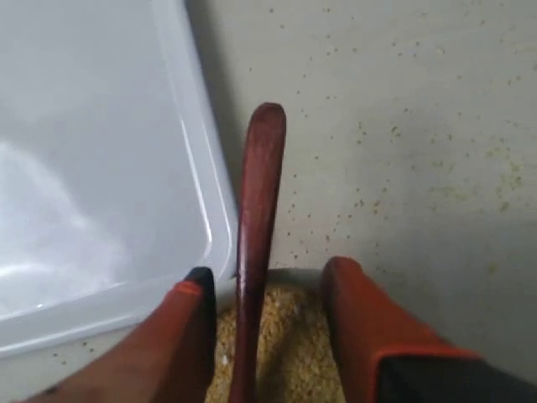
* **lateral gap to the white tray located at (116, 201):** left: 3.1 in
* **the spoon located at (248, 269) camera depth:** 4.4 in
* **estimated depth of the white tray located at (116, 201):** 8.5 in
